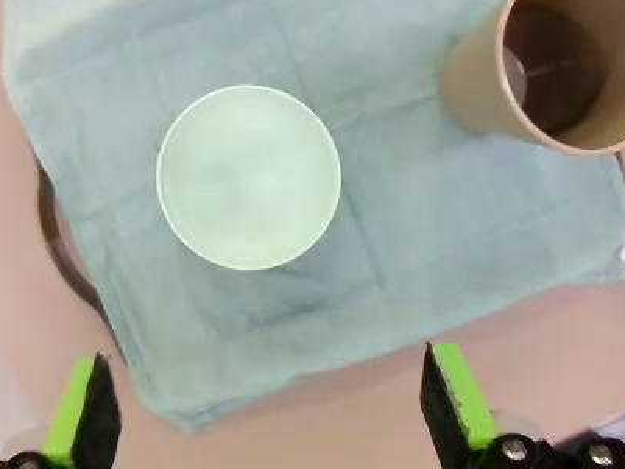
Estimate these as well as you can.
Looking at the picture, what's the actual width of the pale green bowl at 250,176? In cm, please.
12.0 cm.
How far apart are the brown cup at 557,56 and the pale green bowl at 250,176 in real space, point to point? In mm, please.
227 mm.
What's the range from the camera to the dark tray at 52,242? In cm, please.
38.4 cm.
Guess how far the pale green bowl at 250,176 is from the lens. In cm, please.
39.3 cm.
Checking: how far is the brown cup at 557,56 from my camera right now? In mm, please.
345 mm.
